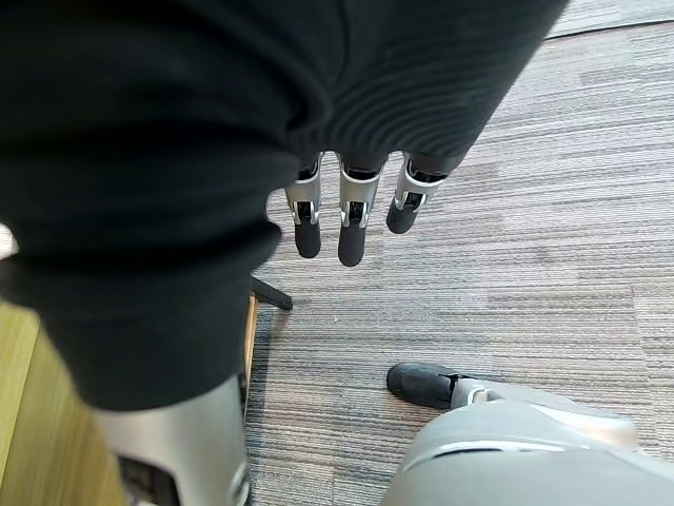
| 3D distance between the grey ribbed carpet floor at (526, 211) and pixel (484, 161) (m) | 0.119 |
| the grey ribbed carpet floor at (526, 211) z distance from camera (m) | 0.543 |
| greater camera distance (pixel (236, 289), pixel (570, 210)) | pixel (570, 210) |
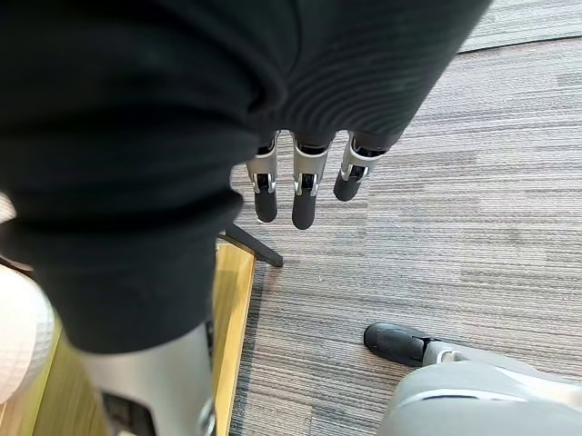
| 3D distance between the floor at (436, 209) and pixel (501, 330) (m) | 0.237 |
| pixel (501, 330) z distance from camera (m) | 0.462 |
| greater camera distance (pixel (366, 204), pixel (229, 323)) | pixel (366, 204) |
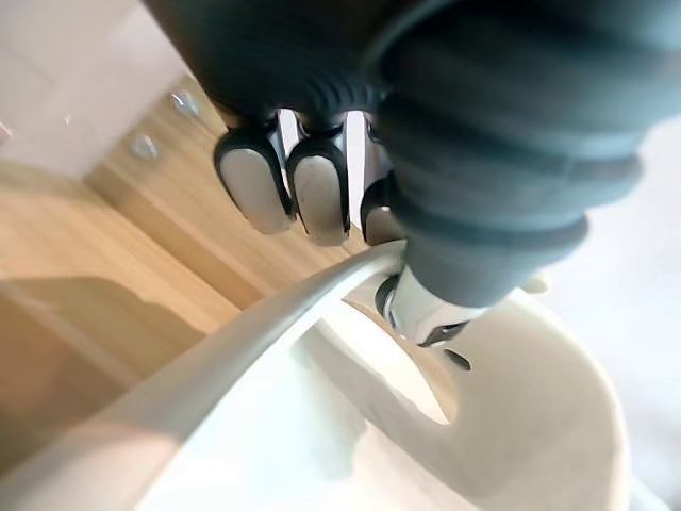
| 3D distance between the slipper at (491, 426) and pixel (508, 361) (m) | 0.039 |
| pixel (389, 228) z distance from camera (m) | 0.090 |
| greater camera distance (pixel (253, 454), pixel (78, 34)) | pixel (78, 34) |
